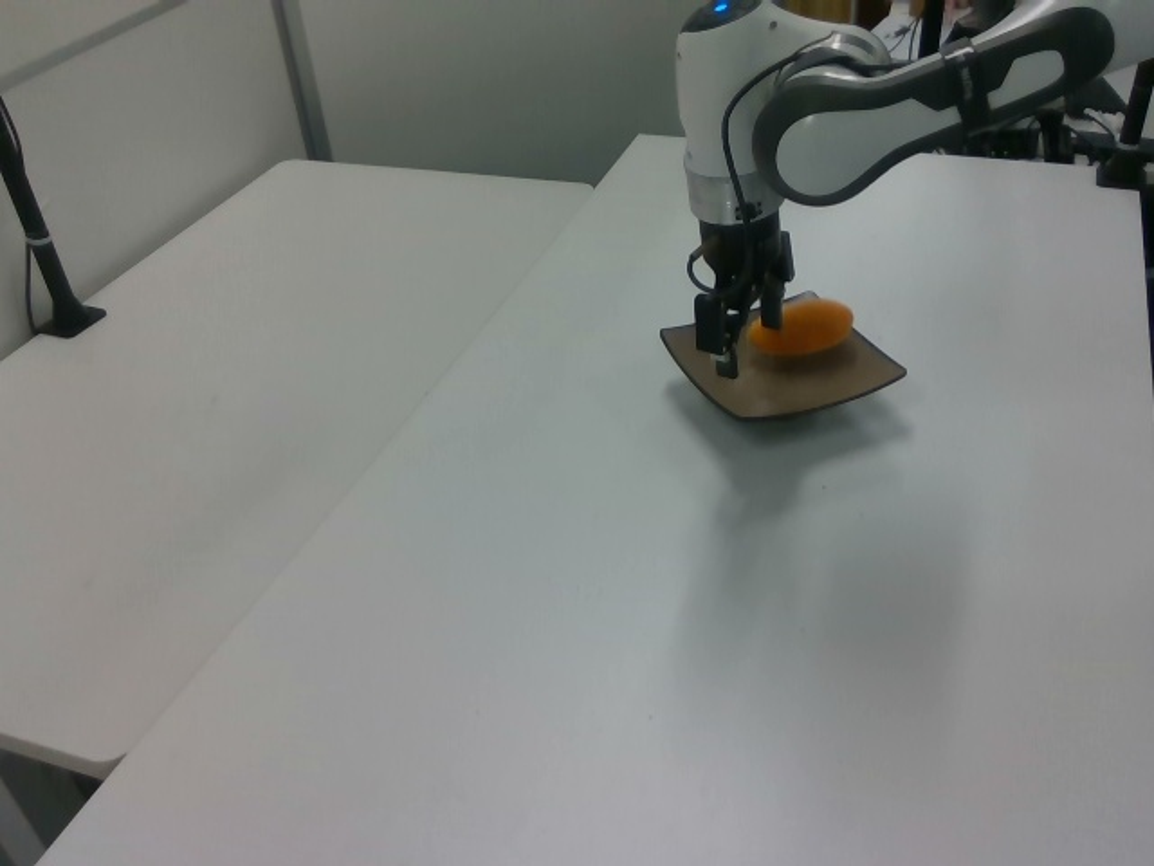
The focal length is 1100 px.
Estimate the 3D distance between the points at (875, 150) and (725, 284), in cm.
23.9
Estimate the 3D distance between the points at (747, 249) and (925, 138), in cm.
22.2
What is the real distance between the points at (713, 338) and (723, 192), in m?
0.152
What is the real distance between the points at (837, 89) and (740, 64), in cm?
10.7
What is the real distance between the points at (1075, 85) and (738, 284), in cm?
34.2
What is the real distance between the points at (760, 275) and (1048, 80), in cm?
33.8
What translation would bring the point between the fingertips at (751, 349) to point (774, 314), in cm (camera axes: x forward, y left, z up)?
1.1, -2.6, 3.6
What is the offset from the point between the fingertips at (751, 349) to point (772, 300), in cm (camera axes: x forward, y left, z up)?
0.1, -2.2, 5.0
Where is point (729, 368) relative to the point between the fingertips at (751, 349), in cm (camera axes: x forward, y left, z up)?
-4.2, 2.8, -2.3
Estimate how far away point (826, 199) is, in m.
0.869
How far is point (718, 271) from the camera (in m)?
1.039
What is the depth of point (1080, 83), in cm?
79.5
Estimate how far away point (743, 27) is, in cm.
88.8
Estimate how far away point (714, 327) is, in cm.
103.9
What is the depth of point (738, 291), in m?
1.049
